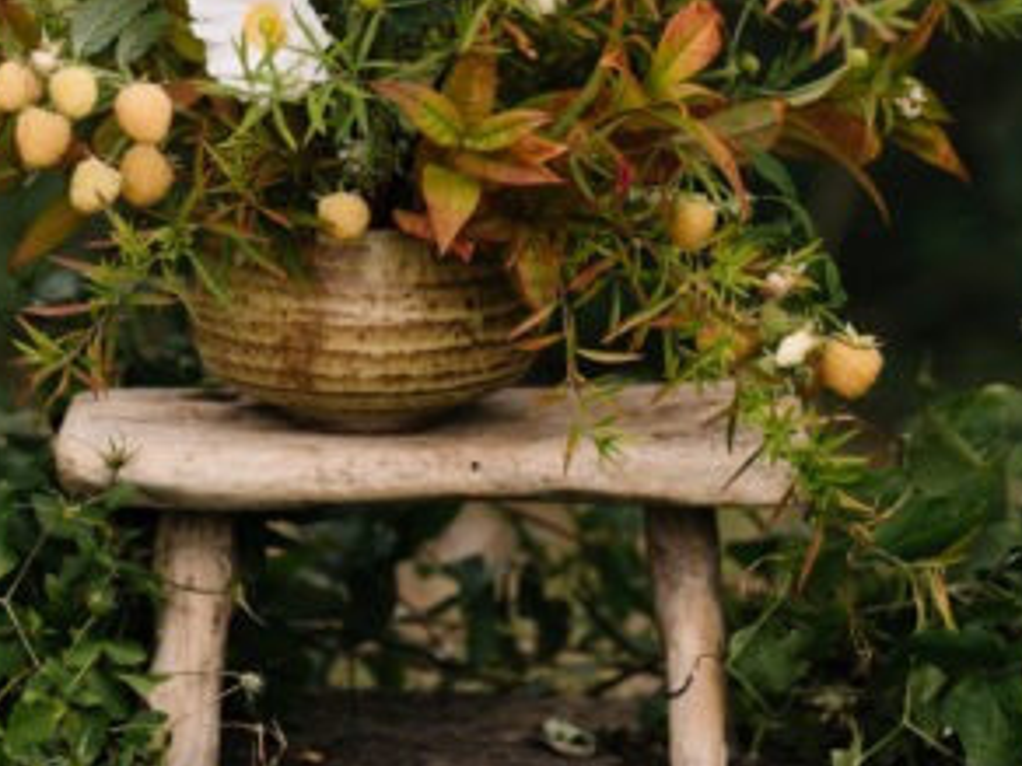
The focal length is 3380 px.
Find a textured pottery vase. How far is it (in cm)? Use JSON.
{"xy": [362, 334], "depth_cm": 134.4}
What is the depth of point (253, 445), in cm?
136.5
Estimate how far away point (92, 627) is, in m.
1.379
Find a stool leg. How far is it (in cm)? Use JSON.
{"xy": [691, 655], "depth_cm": 138.9}
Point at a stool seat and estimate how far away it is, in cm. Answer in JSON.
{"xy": [428, 463], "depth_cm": 135.7}
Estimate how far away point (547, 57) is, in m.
1.365
